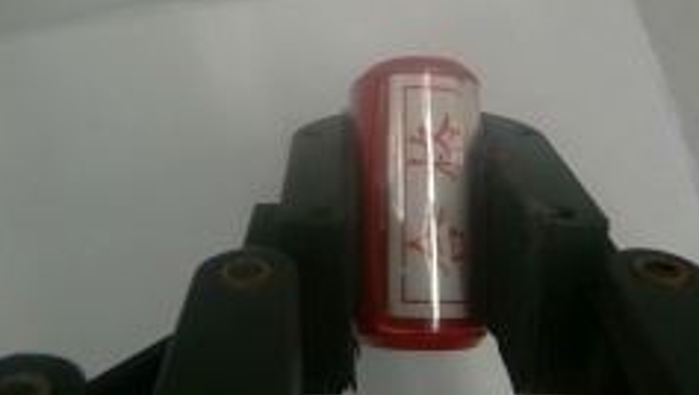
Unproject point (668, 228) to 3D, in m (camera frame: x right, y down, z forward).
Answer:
(0.067, 0.006, 0.134)

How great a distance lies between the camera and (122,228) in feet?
0.437

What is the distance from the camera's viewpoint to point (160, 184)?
5.28 inches

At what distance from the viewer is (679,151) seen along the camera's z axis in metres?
0.137

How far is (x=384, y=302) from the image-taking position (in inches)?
3.55

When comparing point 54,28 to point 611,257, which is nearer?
point 611,257

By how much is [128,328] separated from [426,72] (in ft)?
0.261

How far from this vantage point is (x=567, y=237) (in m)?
0.074

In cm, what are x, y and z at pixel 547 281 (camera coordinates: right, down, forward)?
(2.3, 1.0, 7.5)

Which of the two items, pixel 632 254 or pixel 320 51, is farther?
pixel 320 51

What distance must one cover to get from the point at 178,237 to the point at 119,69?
3.9cm

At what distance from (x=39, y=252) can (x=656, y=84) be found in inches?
5.35

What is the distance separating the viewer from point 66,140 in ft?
0.445

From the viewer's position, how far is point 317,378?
0.264ft

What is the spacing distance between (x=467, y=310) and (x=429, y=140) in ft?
0.081

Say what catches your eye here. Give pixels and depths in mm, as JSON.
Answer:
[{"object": "red stamp", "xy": [414, 198], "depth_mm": 91}]

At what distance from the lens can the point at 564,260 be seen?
7.5cm
